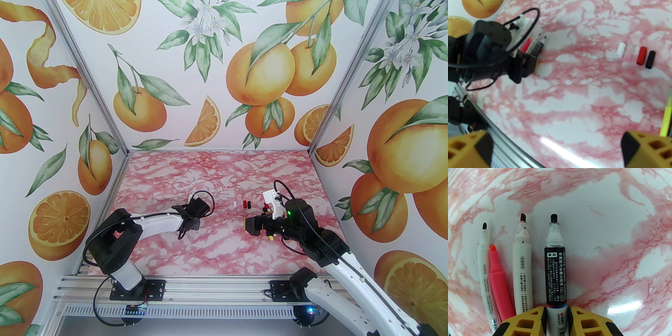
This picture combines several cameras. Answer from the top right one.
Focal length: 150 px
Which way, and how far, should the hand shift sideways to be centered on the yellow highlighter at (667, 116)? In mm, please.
Just about 198 mm to the right.
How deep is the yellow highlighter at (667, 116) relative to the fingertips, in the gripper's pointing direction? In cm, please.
8.4 cm along the approach axis.
